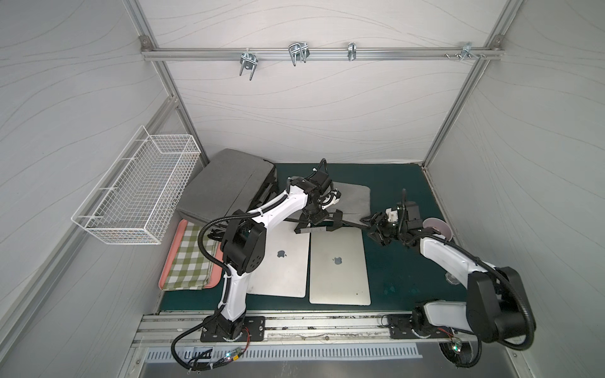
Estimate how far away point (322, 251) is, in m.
0.920
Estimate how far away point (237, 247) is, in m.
0.536
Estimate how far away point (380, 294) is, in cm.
82.3
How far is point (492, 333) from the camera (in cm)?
42.0
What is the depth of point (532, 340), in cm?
38.8
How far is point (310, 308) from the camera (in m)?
0.797
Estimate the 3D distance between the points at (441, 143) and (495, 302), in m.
0.875
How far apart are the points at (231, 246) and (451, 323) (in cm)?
56.5
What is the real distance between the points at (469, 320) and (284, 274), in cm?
57.5
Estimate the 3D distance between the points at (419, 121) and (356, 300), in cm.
82.5
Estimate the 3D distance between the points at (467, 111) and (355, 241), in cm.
72.1
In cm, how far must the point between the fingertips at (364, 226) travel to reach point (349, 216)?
6.7
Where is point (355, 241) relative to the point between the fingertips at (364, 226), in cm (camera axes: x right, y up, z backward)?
-2.5, -6.9, -5.3
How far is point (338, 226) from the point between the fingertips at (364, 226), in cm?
10.0
